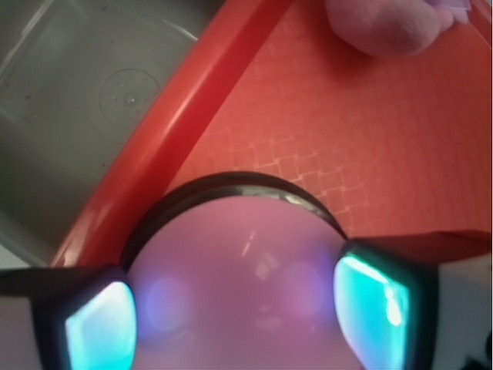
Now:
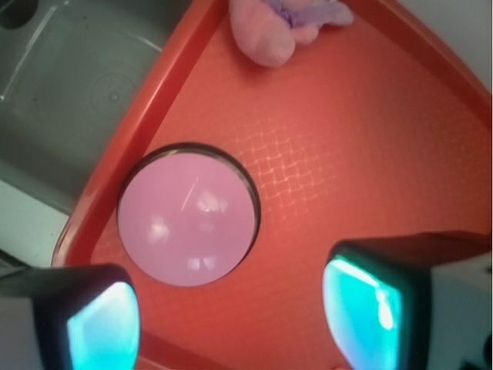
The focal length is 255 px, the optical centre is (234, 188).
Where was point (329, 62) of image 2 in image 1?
[449, 64]
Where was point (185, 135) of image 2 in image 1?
[238, 159]
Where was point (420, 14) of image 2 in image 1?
out of view
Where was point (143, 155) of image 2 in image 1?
[170, 185]
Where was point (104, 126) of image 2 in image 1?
[114, 136]
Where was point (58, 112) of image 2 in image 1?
[55, 116]
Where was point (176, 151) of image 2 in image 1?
[232, 192]
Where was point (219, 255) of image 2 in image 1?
out of view
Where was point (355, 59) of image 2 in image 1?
[478, 66]
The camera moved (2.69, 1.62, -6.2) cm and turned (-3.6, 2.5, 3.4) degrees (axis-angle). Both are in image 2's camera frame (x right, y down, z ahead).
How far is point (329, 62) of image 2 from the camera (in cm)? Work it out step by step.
Match in image 1: (449, 64)
Lens distortion: too large to triangulate
Depth by eye ~ 16.9 cm
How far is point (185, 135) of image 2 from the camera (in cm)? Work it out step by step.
Match in image 1: (238, 159)
Lens distortion: small
With the camera's turn undone = (238, 159) rotated by (3.6, -2.5, -3.4) degrees = (225, 143)
Shift in x = 225 - 185 = 40 px
Pixels from centre = 225 - 234 = -9 px
Depth = (focal length * move right - pixels from centre * move ahead) / shift = (255 * 2.69 - (-9) * (-6.2)) / 40 = (685.95 - 55.8) / 40 = 630.15 / 40 = 15.8 cm
